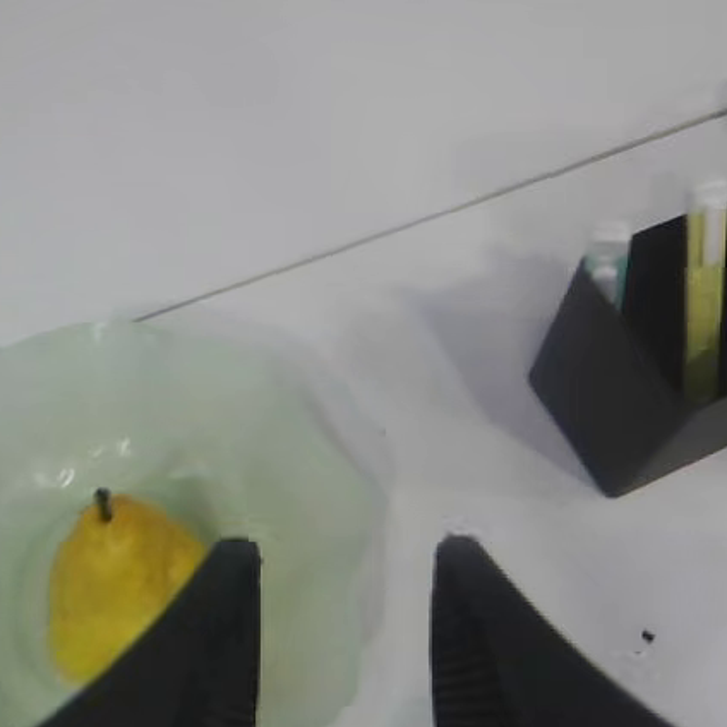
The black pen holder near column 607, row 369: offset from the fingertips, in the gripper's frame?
Right: 10.9 cm; down: 4.8 cm; forward: 22.2 cm.
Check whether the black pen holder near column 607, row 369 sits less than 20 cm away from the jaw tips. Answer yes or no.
No.
